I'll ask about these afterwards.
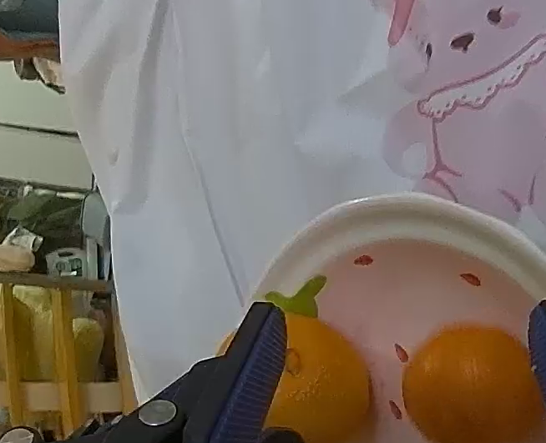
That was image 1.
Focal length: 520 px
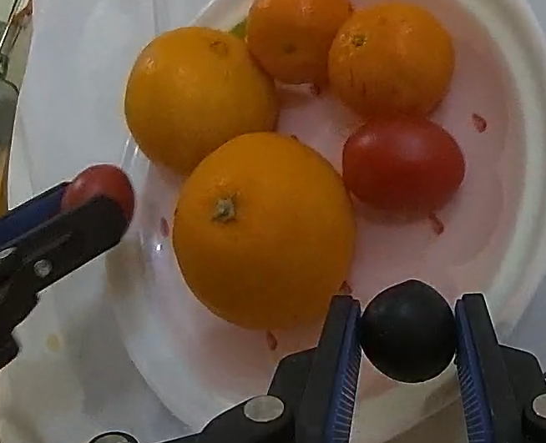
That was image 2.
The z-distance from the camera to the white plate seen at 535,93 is 0.13 m.
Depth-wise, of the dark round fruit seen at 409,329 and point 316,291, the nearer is the dark round fruit seen at 409,329.
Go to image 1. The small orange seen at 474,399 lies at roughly 0.13 m from the camera.
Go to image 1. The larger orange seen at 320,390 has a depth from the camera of 0.18 m.
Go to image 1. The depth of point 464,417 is 0.14 m.
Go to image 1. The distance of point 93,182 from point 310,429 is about 2.47 m.
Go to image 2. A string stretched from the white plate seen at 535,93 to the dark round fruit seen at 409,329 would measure 0.08 m.
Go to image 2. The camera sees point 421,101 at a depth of 0.16 m.
